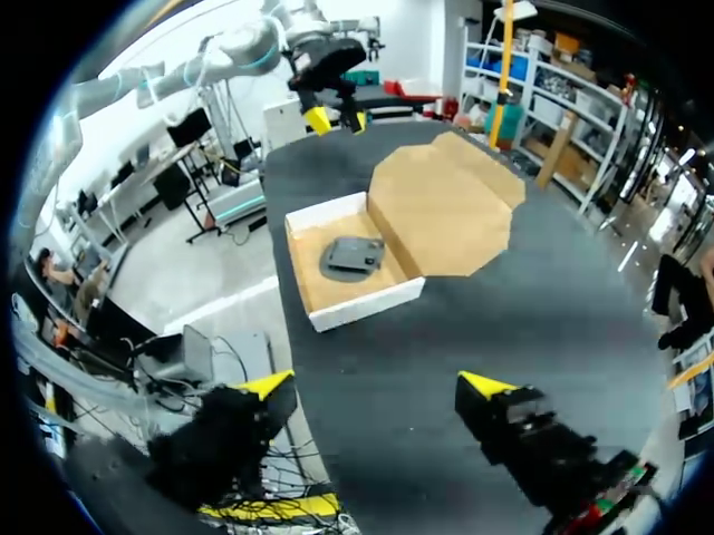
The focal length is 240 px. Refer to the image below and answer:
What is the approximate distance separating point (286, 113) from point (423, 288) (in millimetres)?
2842

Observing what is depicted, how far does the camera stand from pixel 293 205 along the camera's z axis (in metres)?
0.44

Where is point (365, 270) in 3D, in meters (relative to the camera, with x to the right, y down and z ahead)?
(-0.011, -0.022, 0.320)

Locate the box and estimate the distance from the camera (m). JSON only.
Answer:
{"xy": [368, 304], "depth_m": 0.276}

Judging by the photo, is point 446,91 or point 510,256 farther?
point 446,91

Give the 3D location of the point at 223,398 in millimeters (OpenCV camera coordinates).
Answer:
(-54, 41, 65)

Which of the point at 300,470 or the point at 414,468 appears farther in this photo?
the point at 300,470

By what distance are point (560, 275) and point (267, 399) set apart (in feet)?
1.51

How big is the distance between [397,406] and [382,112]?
12.308ft

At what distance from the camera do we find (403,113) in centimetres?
291.0

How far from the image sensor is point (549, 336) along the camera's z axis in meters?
0.27

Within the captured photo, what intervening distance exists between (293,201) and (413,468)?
1.634 ft

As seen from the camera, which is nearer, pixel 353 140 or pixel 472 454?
pixel 472 454

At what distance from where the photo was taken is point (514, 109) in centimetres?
168.5

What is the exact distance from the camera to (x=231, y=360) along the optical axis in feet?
2.97

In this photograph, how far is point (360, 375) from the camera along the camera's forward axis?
25.6 centimetres

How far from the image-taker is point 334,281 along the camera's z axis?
1.069 ft

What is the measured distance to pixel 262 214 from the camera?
1.65 m
